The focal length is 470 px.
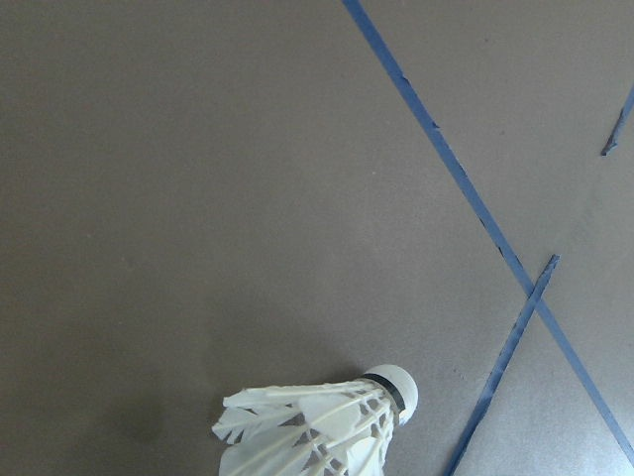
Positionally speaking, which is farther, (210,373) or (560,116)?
(560,116)

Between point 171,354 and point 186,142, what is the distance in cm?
8.5

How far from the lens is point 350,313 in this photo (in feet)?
0.771

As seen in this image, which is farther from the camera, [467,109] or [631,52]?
[631,52]

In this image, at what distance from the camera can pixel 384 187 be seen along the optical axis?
250mm

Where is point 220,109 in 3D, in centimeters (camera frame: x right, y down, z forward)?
(-4.0, -5.8, 19.6)

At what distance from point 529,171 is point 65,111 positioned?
0.285 m

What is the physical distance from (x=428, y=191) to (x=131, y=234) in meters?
0.165

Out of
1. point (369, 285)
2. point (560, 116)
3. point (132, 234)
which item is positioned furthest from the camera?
point (560, 116)

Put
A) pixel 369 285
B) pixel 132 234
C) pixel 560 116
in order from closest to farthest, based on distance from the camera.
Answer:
1. pixel 132 234
2. pixel 369 285
3. pixel 560 116

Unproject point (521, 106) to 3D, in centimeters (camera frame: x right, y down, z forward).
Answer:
(14.0, -9.6, 31.9)

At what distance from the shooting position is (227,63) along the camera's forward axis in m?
0.198

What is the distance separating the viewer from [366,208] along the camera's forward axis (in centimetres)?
24.2

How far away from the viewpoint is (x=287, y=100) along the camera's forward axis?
8.47 inches

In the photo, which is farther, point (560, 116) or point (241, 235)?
point (560, 116)

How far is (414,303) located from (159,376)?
0.465 ft

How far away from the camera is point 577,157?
0.362m

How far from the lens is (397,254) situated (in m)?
0.255

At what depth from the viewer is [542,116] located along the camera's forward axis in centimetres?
33.5

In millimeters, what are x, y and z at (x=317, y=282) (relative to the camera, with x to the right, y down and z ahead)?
(0, 17, 223)

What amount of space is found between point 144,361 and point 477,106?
0.240 metres

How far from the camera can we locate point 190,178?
7.44 inches

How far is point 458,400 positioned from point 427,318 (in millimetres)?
57
